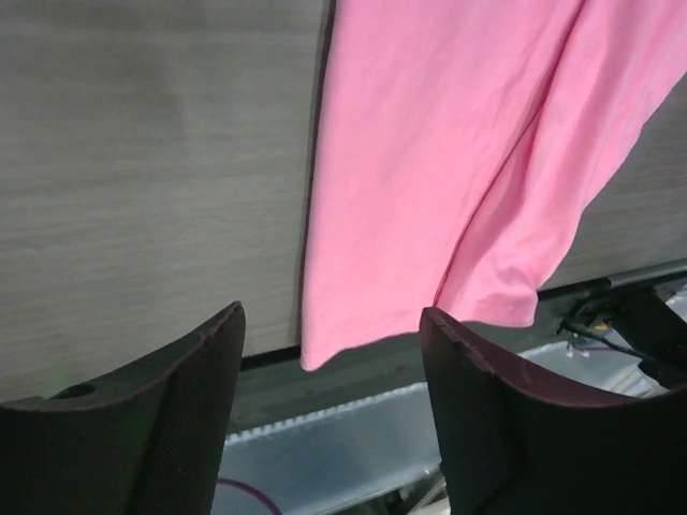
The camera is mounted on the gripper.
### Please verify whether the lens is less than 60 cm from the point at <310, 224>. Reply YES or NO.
YES.

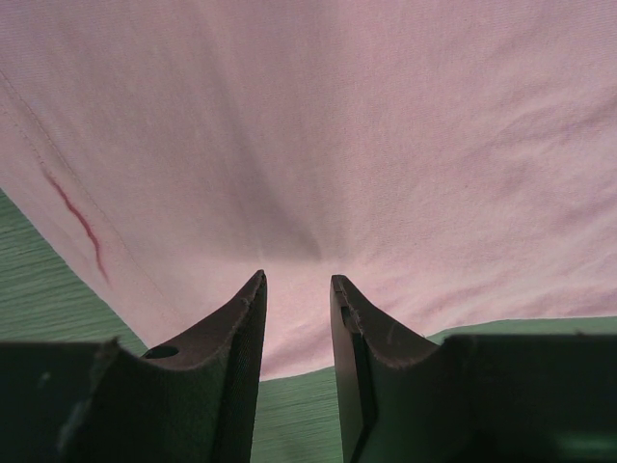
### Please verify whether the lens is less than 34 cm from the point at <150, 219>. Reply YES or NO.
YES.

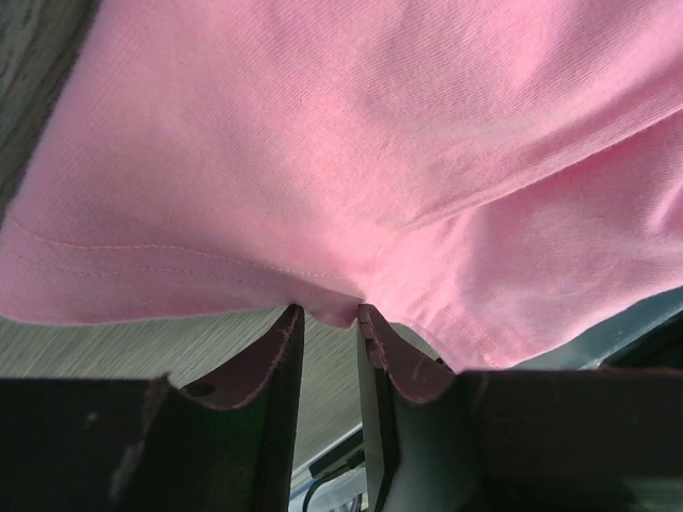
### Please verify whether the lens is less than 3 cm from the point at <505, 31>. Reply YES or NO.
NO.

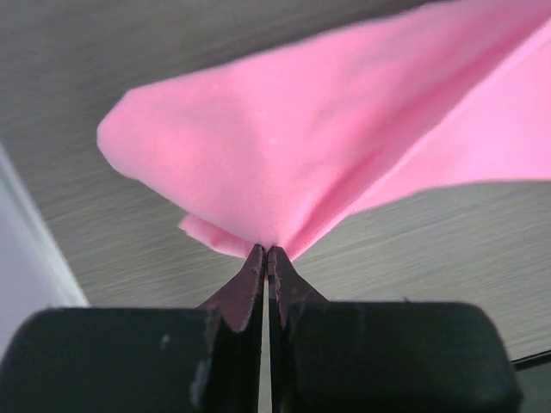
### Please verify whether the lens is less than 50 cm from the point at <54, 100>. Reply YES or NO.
YES.

